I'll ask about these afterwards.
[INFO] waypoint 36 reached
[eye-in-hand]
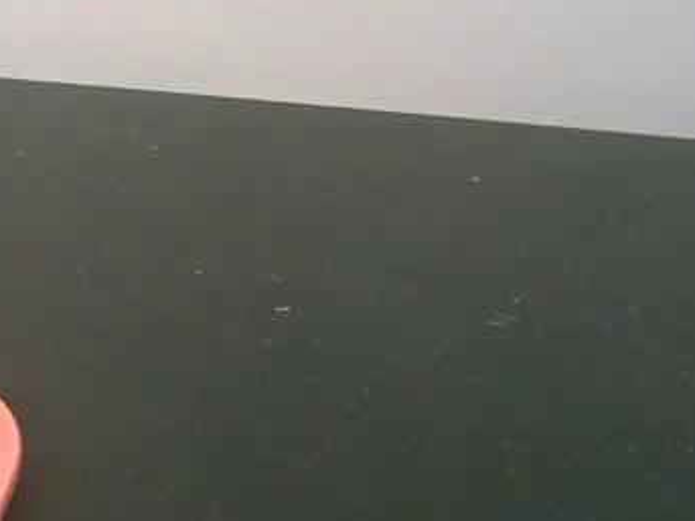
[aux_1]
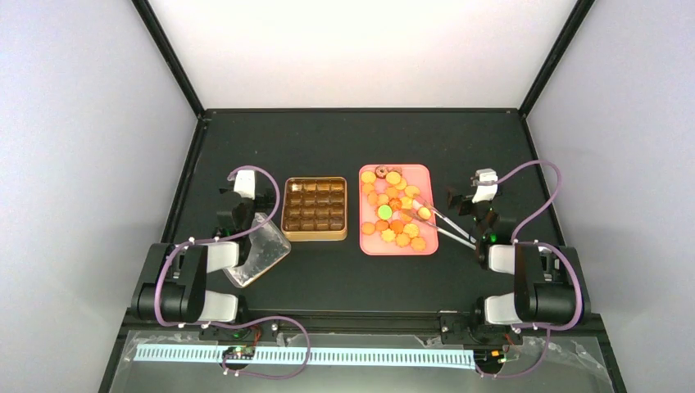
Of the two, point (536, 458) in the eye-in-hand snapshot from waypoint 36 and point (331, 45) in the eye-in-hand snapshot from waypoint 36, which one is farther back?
point (331, 45) in the eye-in-hand snapshot from waypoint 36

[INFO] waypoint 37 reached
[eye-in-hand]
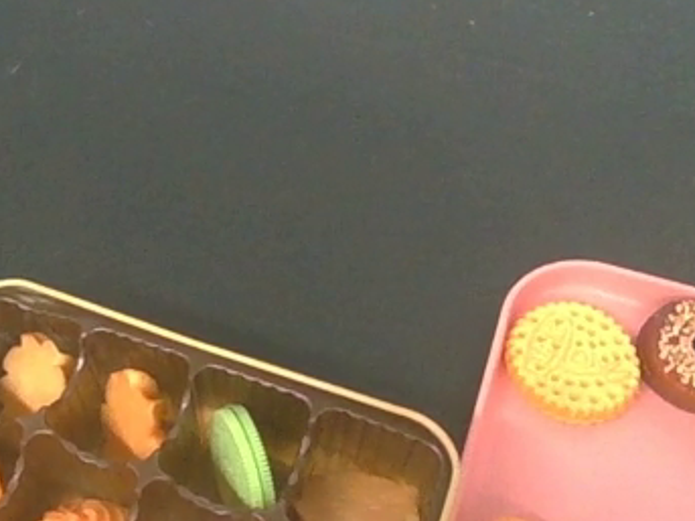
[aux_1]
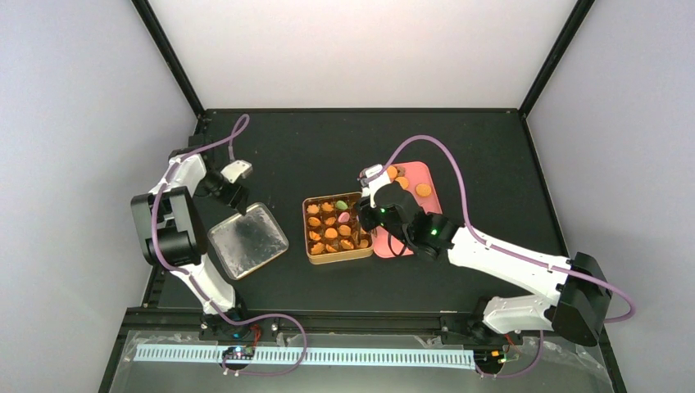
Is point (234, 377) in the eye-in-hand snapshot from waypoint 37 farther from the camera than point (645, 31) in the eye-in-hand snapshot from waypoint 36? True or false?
False.

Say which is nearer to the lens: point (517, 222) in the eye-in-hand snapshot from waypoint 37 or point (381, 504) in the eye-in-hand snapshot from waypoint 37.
point (381, 504) in the eye-in-hand snapshot from waypoint 37

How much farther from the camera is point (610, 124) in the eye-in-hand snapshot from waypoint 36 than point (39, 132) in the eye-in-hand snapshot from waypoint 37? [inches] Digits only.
3.3

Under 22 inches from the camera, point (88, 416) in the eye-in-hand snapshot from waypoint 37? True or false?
True.

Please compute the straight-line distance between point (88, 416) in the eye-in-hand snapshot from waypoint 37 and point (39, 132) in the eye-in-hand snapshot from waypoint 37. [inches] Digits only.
7.0

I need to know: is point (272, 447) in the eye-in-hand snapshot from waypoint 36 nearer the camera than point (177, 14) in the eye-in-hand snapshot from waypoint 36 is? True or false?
True.

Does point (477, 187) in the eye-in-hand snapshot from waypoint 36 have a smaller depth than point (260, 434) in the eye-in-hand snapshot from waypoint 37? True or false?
False.

